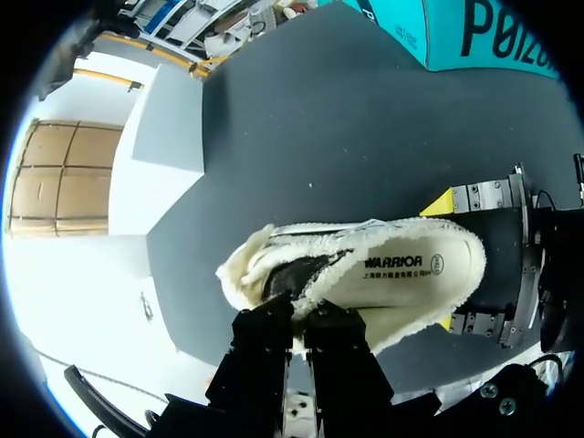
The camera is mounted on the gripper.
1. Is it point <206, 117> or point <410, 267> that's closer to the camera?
Point <410, 267>.
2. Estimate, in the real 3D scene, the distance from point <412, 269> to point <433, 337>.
9.6 cm.
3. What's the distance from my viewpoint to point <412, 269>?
13.2 cm.
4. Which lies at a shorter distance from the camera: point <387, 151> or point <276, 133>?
Point <387, 151>.
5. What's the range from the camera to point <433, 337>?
13.8 cm.
